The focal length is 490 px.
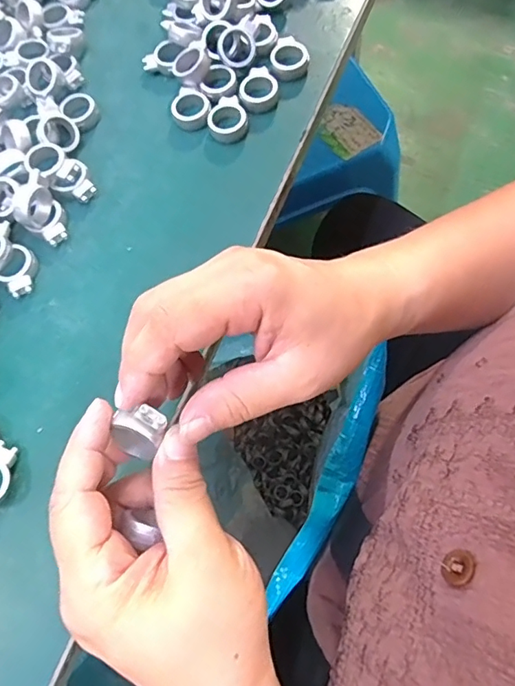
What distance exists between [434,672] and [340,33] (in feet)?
1.22

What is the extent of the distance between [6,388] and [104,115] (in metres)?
0.20

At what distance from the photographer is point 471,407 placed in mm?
215

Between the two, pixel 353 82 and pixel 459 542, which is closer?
pixel 459 542

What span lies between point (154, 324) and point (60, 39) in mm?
282

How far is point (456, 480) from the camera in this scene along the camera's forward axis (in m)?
0.20

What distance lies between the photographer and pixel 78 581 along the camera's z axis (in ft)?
0.59

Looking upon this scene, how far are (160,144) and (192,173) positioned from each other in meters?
0.04

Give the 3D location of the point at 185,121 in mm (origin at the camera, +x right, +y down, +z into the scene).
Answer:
(-48, -149, 323)

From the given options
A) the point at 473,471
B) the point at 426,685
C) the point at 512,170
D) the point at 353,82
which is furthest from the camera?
the point at 512,170

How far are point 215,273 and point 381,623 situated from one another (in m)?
0.15

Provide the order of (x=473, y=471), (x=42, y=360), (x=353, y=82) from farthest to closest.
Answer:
(x=353, y=82), (x=42, y=360), (x=473, y=471)

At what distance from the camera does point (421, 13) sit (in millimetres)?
1247

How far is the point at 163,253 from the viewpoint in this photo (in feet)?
0.98

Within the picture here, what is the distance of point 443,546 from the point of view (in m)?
0.19

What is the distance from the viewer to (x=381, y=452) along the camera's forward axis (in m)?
0.33

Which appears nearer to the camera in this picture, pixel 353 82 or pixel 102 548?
pixel 102 548

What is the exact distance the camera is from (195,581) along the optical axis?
7.23 inches

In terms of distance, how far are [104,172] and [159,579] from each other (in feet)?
0.82

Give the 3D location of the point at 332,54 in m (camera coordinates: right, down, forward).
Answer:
(0.052, -0.202, 0.335)

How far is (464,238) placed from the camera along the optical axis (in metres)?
0.25

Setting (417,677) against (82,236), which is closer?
(417,677)

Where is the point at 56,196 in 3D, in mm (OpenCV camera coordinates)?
(-130, -94, 313)
